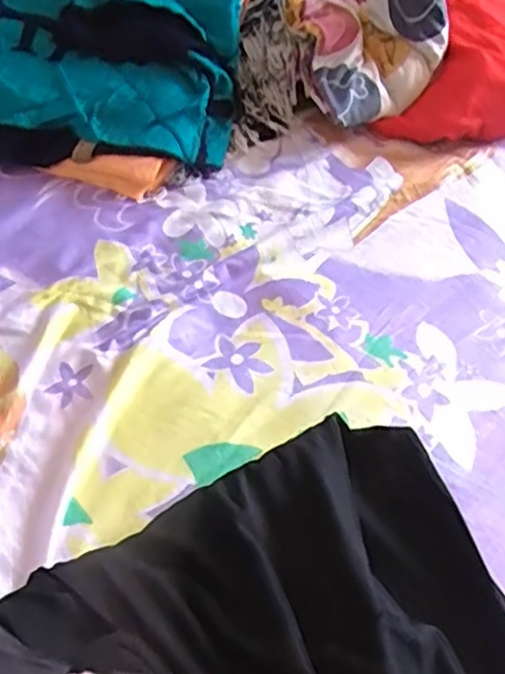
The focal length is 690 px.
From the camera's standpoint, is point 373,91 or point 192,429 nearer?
point 192,429

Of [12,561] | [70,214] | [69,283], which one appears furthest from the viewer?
[70,214]

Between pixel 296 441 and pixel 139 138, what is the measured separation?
365 mm

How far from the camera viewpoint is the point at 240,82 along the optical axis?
0.749 metres

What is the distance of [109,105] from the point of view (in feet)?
2.285

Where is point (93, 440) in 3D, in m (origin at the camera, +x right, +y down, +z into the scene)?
(-0.117, 0.076, 0.502)

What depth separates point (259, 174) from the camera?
72.7 cm

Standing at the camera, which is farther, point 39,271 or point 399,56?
point 399,56

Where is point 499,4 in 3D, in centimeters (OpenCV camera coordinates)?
(28.9, -39.0, 81.4)

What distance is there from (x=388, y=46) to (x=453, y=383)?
41.8 cm

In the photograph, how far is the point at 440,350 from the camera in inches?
23.10

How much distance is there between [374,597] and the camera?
1.318 ft

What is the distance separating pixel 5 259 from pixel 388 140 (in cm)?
42.8

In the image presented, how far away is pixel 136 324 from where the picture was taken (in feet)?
1.902

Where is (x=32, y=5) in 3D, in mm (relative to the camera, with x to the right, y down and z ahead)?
(-243, -366, 741)

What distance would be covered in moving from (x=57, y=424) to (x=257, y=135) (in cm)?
40.8

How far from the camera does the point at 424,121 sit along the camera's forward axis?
763 mm

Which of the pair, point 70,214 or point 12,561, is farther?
point 70,214

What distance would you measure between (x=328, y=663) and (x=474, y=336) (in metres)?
0.316

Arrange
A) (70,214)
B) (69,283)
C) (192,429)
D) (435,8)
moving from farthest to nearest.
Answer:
(435,8) → (70,214) → (69,283) → (192,429)

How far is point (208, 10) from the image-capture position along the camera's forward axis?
71.7 centimetres

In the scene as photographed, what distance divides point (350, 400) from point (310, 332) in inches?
2.95

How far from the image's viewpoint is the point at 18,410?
20.51 inches
